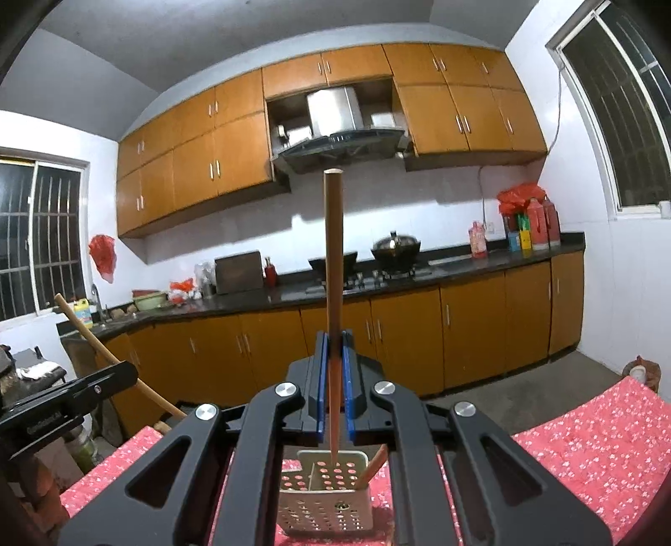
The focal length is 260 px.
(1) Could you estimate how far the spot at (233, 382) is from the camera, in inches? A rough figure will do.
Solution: roughly 58 inches
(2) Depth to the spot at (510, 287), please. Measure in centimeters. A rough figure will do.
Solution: roughly 124 centimeters
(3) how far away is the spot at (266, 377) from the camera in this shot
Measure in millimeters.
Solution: roughly 1447 millimeters
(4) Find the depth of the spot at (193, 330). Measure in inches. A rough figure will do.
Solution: roughly 58 inches
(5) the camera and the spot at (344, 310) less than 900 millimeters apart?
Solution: no
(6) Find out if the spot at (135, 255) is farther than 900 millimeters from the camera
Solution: yes
